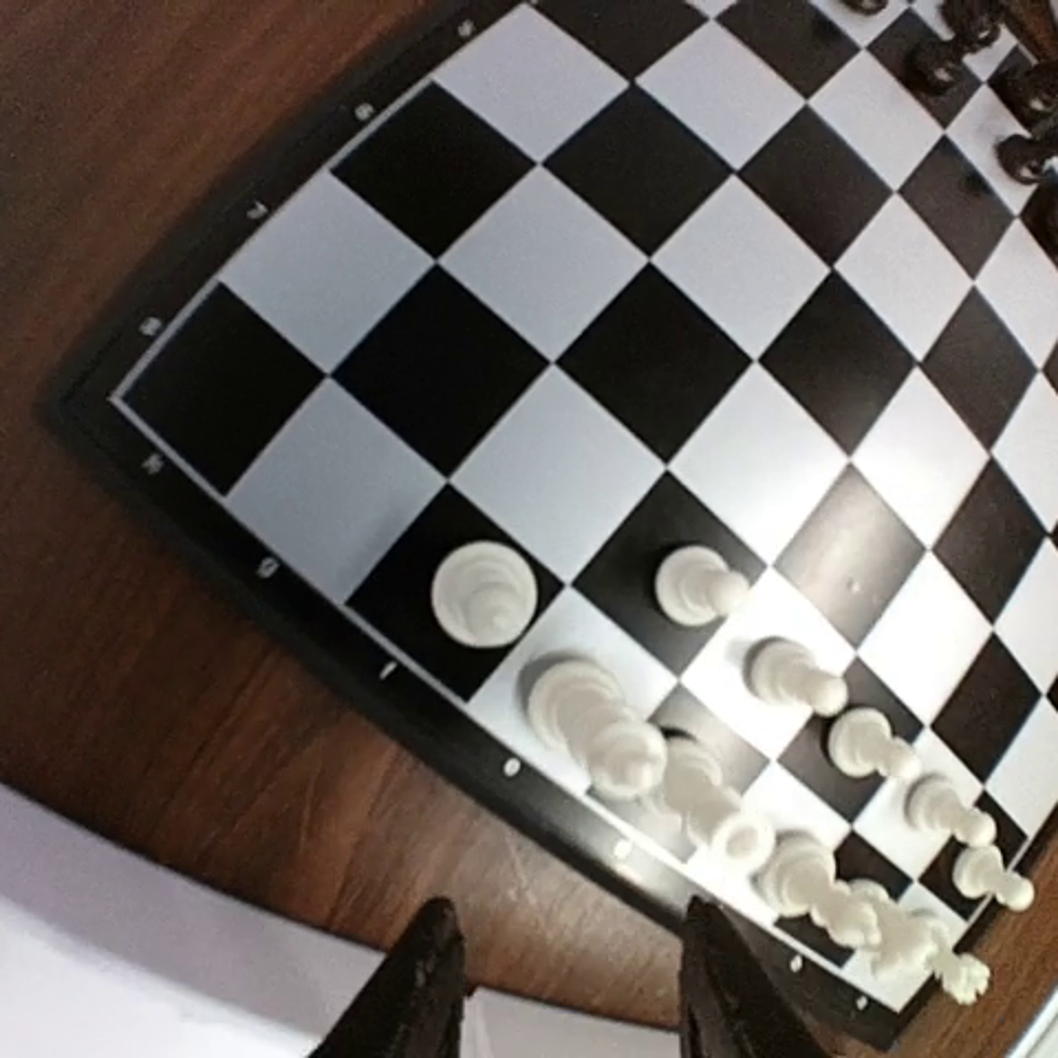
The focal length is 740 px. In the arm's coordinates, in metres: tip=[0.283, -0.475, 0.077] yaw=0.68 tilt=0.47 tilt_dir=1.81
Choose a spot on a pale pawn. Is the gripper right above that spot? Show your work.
Pale pawn: at (783, 673)
Spot straight below the gripper: (517, 803)
Error right in the image ≈ 0.054 m
Error up in the image ≈ 0.027 m
Image right, in the arm's axes = (cos(yaw), sin(yaw)) = (cos(0.68), sin(0.68)) = (0.778, 0.629)
Image up, in the arm's axes = (-sin(yaw), cos(yaw)) = (-0.629, 0.778)
Move = error right · image right + error up · image up = 0.054 · (0.778, 0.629) + 0.027 · (-0.629, 0.778) = (0.025, 0.055) m
Goal = tip + move = (0.283, -0.475) + (0.025, 0.055) = (0.308, -0.420) m
Length of the move = √(0.025² + 0.055²) = 0.060 m
Lined up (within 0.02 m)? 0.060 ≥ 0.02, so no
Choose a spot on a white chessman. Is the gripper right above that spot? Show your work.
White chessman: at (578, 715)
Spot straight below the gripper: (517, 803)
Error right in the image ≈ 0.011 m
Error up in the image ≈ 0.021 m
Image right, in the arm's axes = (cos(yaw), sin(yaw)) = (cos(0.68), sin(0.68)) = (0.778, 0.629)
Image up, in the arm's axes = (-sin(yaw), cos(yaw)) = (-0.629, 0.778)
Move = error right · image right + error up · image up = 0.011 · (0.778, 0.629) + 0.021 · (-0.629, 0.778) = (-0.005, 0.023) m
Goal = tip + move = (0.283, -0.475) + (-0.005, 0.023) = (0.278, -0.452) m
Length of the move = √((-0.005)² + 0.023²) = 0.024 m
Lined up (within 0.02 m)? 0.024 ≥ 0.02, so no
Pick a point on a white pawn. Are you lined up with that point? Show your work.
White pawn: at (695, 585)
Spot straight below the gripper: (517, 803)
Error right in the image ≈ 0.034 m
Error up in the image ≈ 0.046 m
Image right, in the arm's axes = (cos(yaw), sin(yaw)) = (cos(0.68), sin(0.68)) = (0.778, 0.629)
Image up, in the arm's axes = (-sin(yaw), cos(yaw)) = (-0.629, 0.778)
Move = error right · image right + error up · image up = 0.034 · (0.778, 0.629) + 0.046 · (-0.629, 0.778) = (-0.002, 0.057) m
Goal = tip + move = (0.283, -0.475) + (-0.002, 0.057) = (0.281, -0.418) m
Length of the move = √((-0.002)² + 0.057²) = 0.057 m
Lined up (within 0.02 m)? 0.057 ≥ 0.02, so no
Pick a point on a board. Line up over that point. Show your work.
Board: at (613, 285)
Spot straight below the gripper: (517, 803)
Error right in the image ≈ 0.019 m
Error up in the image ≈ 0.107 m
Image right, in the arm's axes = (cos(yaw), sin(yaw)) = (cos(0.68), sin(0.68)) = (0.778, 0.629)
Image up, in the arm's axes = (-sin(yaw), cos(yaw)) = (-0.629, 0.778)
Move = error right · image right + error up · image up = 0.019 · (0.778, 0.629) + 0.107 · (-0.629, 0.778) = (-0.053, 0.095) m
Goal = tip + move = (0.283, -0.475) + (-0.053, 0.095) = (0.230, -0.380) m
Length of the move = √((-0.053)² + 0.095²) = 0.109 m
Lined up before the move (within 0.02 m)? 0.109 ≥ 0.02, so no
